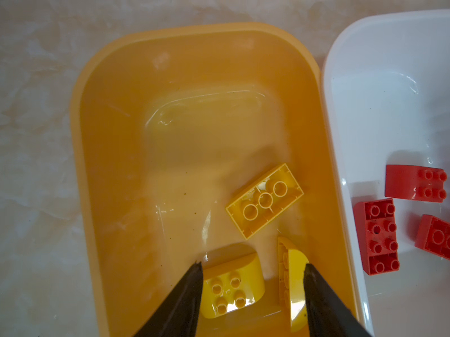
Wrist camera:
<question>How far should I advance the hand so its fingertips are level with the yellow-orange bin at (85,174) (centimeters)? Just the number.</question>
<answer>3.9</answer>
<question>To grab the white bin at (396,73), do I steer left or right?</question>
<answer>right</answer>
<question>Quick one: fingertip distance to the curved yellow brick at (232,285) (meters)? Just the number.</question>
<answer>0.081</answer>
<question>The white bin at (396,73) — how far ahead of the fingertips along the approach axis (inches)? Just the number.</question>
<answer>6.2</answer>
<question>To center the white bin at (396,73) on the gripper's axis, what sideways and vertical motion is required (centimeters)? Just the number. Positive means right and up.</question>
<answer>15.6, 7.9</answer>
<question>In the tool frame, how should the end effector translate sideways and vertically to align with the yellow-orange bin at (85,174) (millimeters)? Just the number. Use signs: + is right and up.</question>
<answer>-99, 32</answer>
